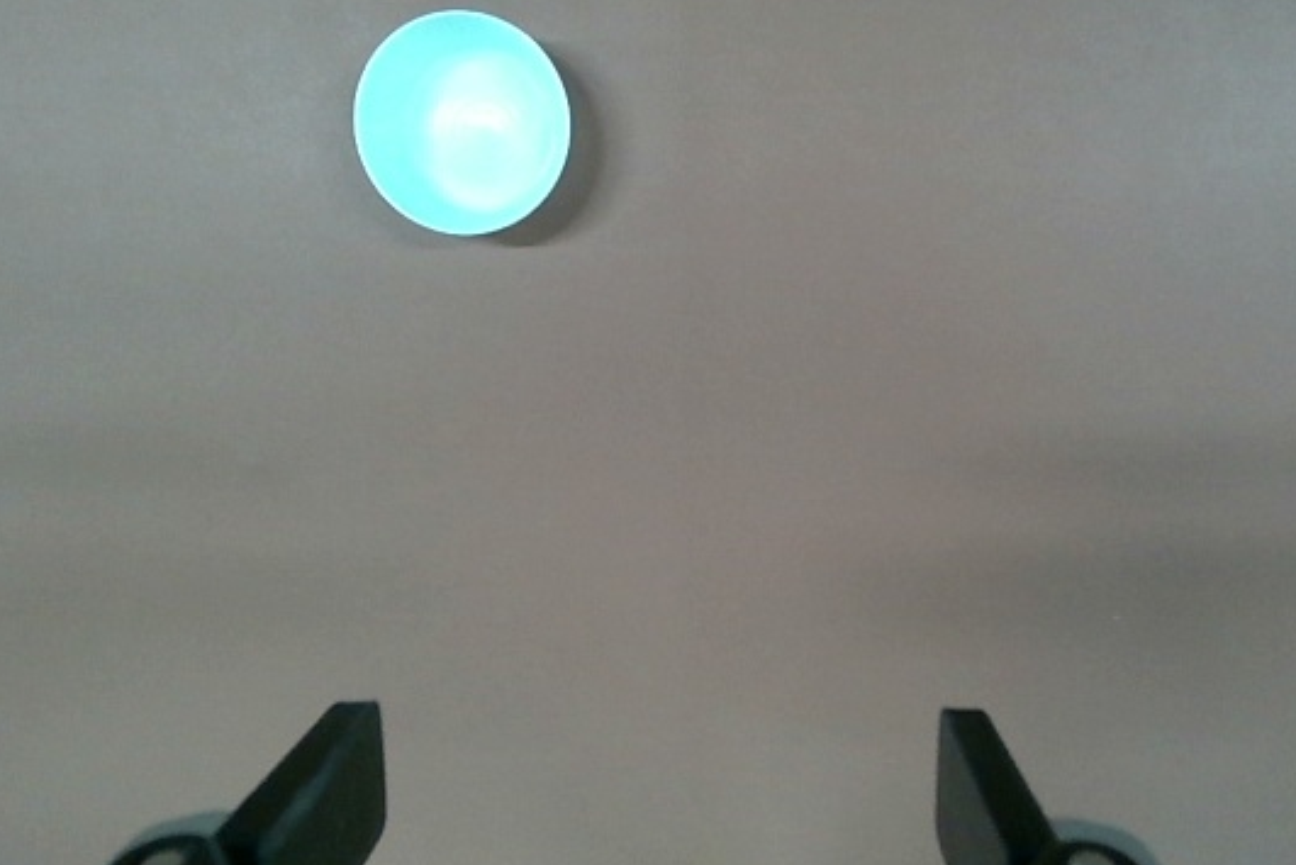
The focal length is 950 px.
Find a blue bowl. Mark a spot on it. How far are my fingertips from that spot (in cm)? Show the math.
Where the fingertips would meet: at (670, 729), depth ≈ 16.4 cm
Blue bowl: at (461, 125), depth ≈ 55.1 cm
Ahead = object depth - fingertip depth = 55.1 - 16.4 = 38.7 cm
Right of the fingertips ≈ -14.8 cm
Down from the fingertips ≈ -21.3 cm
Total distance = √(ahead² + right² + down²) = √(38.7² + (-14.8)² + (-21.3)²) = 46.6 cm
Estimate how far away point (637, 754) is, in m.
0.618
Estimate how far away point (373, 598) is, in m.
0.606
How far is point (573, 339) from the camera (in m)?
0.576
